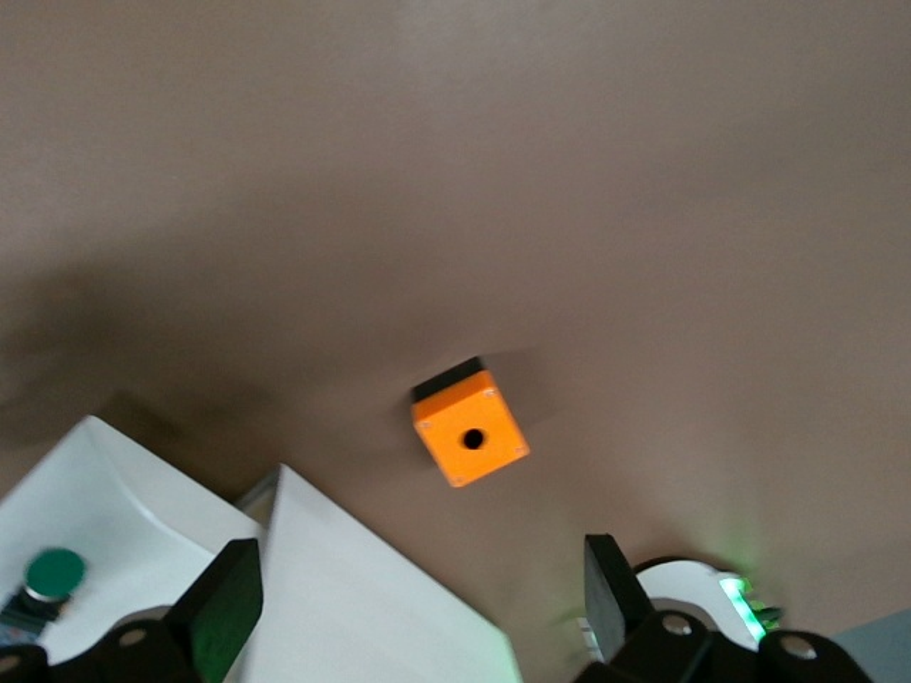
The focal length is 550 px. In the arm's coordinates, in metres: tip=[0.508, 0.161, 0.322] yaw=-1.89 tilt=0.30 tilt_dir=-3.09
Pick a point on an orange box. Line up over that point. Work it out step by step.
Orange box: pixel (466, 427)
Spot straight below the gripper: (397, 265)
Offset right in the picture: about 0.049 m
Offset up in the picture: about -0.127 m
Picture right, in the arm's axes = (cos(yaw), sin(yaw)) = (cos(-1.89), sin(-1.89)) = (-0.314, -0.949)
Picture up, in the arm's axes = (-sin(yaw), cos(yaw)) = (0.949, -0.314)
Move = offset right * picture right + offset up * picture up = 0.049 * (-0.314, -0.949) + (-0.127) * (0.949, -0.314) = (-0.136, -0.007) m
New position = tip + move = (0.508, 0.161) + (-0.136, -0.007) = (0.372, 0.154) m
Distance to move = sqrt((-0.136)^2 + (-0.007)^2) = 0.136 m
Lined up to begin with (within 0.02 m)? 0.136 >= 0.02, so no
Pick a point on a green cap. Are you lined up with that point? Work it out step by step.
Green cap: pixel (54, 572)
Spot straight below the gripper: (397, 265)
Offset right in the picture: about -0.272 m
Offset up in the picture: about -0.200 m
Picture right, in the arm's axes = (cos(yaw), sin(yaw)) = (cos(-1.89), sin(-1.89)) = (-0.314, -0.949)
Picture up, in the arm's axes = (-sin(yaw), cos(yaw)) = (0.949, -0.314)
Move = offset right * picture right + offset up * picture up = -0.272 * (-0.314, -0.949) + (-0.200) * (0.949, -0.314) = (-0.104, 0.321) m
New position = tip + move = (0.508, 0.161) + (-0.104, 0.321) = (0.404, 0.482) m
Distance to move = sqrt((-0.104)^2 + 0.321^2) = 0.337 m
Lined up (within 0.02 m)? 0.337 >= 0.02, so no
